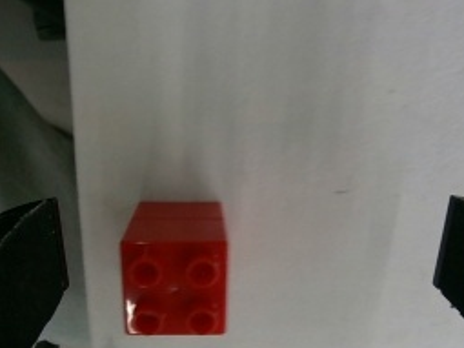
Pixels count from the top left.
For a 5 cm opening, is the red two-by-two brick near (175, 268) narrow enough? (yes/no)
yes

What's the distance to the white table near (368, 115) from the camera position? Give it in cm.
Looks like 14 cm.

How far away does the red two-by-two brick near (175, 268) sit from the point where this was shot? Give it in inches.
It's 4 in away.

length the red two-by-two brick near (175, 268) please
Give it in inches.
2 in.

